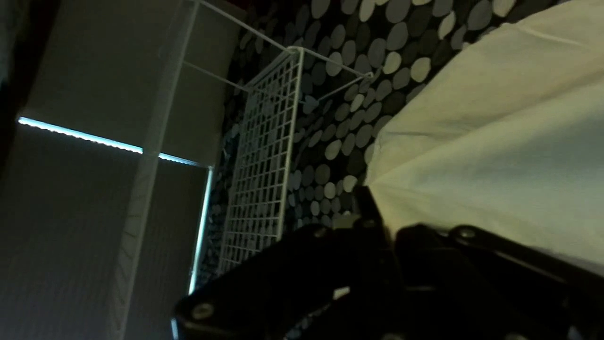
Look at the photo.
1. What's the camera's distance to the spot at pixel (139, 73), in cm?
Close to 131.1 cm.
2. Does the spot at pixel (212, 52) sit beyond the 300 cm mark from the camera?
No
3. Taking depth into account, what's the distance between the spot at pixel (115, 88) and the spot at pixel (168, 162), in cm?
32.6 cm
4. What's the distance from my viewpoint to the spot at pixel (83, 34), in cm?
It's about 123.5 cm away.
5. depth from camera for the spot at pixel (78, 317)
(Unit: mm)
Depth: 1073 mm.
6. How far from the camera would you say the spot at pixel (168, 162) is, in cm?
138.2 cm, roughly.
